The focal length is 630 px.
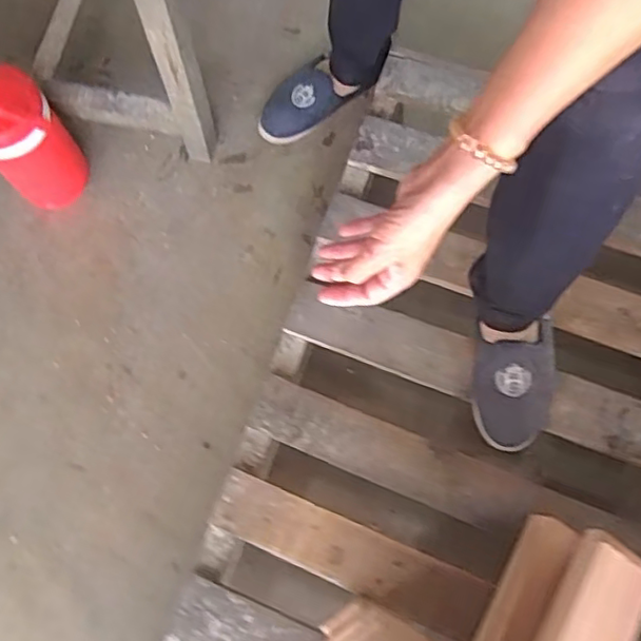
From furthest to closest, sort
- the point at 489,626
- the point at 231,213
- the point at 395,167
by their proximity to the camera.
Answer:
the point at 231,213, the point at 395,167, the point at 489,626

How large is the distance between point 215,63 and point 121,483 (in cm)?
69.7

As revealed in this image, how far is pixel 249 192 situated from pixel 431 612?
634 millimetres

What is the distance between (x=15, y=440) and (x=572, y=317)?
78.6cm

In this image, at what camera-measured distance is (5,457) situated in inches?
34.48

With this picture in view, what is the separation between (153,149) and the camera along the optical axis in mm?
1002

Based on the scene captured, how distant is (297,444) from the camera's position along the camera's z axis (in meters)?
0.80

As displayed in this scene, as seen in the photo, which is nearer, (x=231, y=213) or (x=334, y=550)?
(x=334, y=550)

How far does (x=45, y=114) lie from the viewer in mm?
804

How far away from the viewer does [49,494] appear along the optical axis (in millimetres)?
867

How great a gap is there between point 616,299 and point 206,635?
2.124 ft

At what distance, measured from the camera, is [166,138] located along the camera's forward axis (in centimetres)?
100.3

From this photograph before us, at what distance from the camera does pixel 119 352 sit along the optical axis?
0.92 meters

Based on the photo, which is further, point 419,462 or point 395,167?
point 395,167

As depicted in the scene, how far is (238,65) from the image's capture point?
1.05 m

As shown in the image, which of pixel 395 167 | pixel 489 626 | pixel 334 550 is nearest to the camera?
pixel 489 626

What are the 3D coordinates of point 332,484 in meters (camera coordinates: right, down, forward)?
(0.013, 0.227, 0.897)

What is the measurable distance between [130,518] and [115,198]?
488 millimetres

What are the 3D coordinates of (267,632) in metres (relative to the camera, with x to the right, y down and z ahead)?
(-0.065, 0.360, 0.746)

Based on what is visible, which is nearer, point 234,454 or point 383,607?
point 383,607

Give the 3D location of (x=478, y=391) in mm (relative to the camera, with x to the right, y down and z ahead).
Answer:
(186, 84, 794)

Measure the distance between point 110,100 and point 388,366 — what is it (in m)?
0.56

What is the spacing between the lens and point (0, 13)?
1001 millimetres
